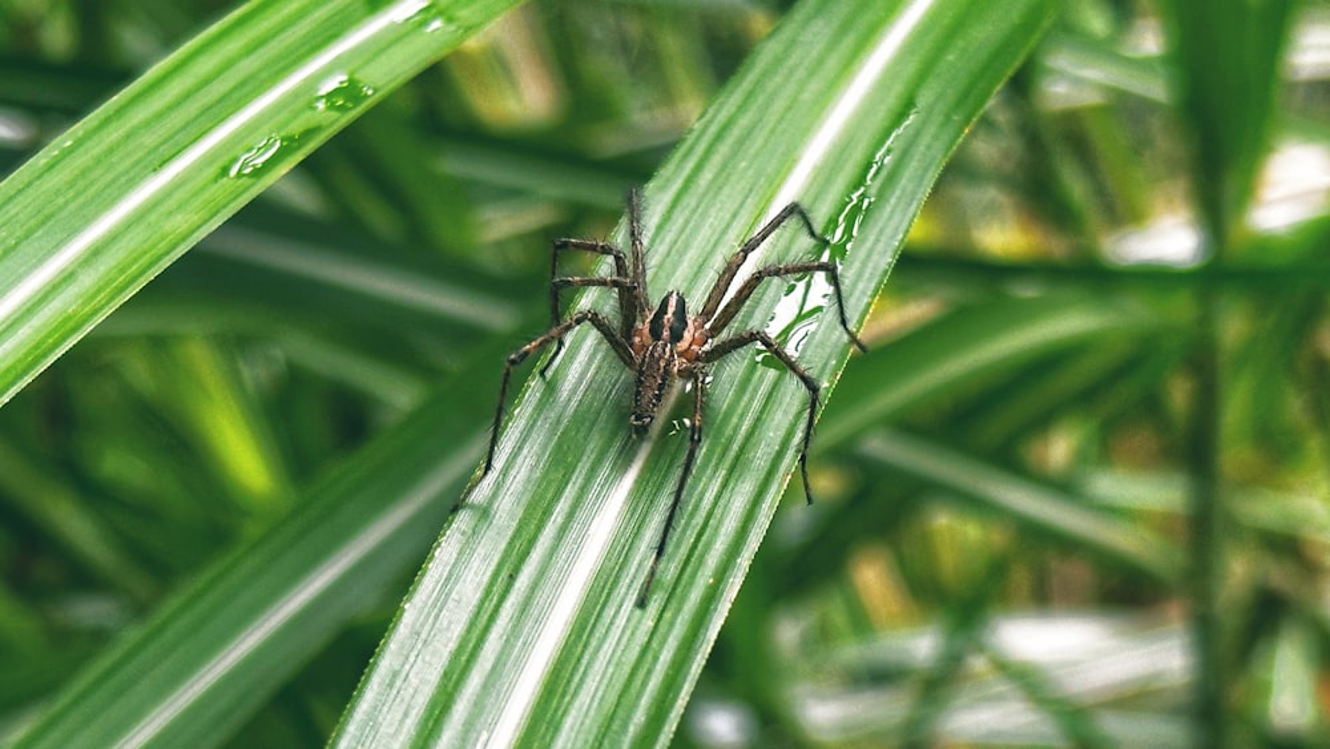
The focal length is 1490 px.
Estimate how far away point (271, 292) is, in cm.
15.9
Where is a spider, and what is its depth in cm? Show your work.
Pixel: (673, 337)
Edge pixels: (498, 409), (837, 277)
Size in pixels = √((837 − 498)² + (409 − 277)²) = 364 px
Real size ≈ 3.2 cm
Distance = focal length × real size ÷ size in pixels = 1490 × 3.2 ÷ 364 = 13.1 cm
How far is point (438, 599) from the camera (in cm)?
9.7
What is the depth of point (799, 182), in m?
0.113
